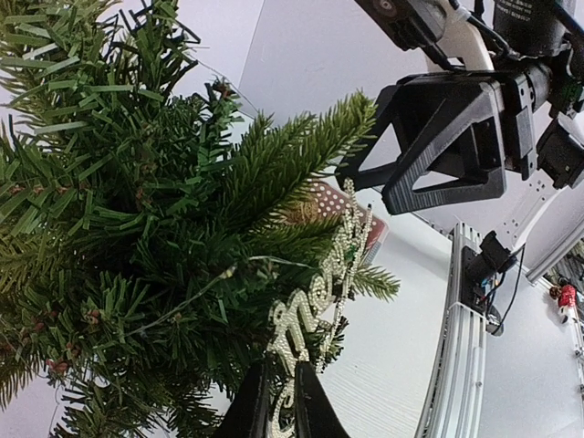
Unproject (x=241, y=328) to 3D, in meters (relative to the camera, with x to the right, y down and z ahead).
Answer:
(-0.014, 0.038, 0.097)

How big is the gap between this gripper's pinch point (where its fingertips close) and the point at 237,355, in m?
0.016

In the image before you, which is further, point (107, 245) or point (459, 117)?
point (459, 117)

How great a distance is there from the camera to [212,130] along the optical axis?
9.4 centimetres

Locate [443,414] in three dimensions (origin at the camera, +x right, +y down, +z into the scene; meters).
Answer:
(0.253, 0.318, 0.375)

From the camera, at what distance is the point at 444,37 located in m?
0.152

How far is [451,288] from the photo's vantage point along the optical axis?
603 millimetres

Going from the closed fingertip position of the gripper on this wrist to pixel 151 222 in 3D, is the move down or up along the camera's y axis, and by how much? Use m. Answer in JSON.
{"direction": "up", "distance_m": 0.050}

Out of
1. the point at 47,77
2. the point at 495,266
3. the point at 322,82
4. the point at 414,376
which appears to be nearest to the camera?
the point at 47,77

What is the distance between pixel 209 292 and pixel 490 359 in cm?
63.9

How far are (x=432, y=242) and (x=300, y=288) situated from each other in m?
0.708

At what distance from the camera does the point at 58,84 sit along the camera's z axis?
0.062 meters

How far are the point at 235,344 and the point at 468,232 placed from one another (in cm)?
85.3

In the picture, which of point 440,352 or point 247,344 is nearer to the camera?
point 247,344

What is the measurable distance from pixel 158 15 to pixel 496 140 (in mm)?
163

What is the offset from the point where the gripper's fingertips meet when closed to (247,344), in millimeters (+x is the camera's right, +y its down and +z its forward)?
(-12, -10, 3)

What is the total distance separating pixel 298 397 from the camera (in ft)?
0.237

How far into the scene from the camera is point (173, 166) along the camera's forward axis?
0.092m

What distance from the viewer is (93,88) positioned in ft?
0.233

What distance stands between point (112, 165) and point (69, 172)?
0.046ft

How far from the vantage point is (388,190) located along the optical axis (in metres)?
0.139

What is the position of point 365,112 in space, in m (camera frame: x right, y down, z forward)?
(0.033, -0.041, 0.119)

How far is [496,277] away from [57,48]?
2.654 ft

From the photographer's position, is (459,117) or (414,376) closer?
(459,117)

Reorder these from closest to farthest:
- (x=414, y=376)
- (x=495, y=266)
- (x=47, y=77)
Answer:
(x=47, y=77)
(x=414, y=376)
(x=495, y=266)

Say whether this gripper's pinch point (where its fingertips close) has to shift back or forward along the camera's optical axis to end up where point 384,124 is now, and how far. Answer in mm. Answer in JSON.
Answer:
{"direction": "forward", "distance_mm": 88}

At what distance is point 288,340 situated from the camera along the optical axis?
0.092 meters
